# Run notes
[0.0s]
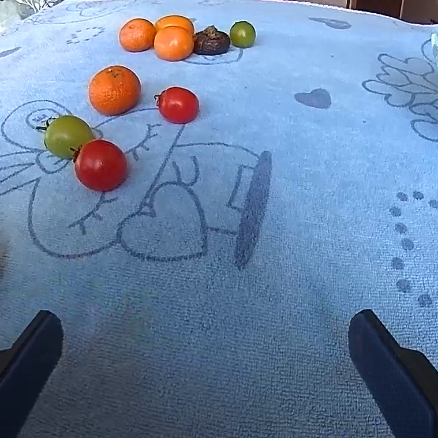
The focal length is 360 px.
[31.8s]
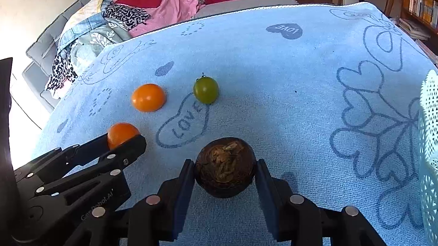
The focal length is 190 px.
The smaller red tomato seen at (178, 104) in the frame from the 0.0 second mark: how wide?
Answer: 28 millimeters
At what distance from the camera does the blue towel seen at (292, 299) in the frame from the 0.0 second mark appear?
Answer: 144 millimeters
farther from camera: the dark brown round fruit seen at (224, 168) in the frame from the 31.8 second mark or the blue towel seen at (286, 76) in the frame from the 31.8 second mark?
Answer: the blue towel
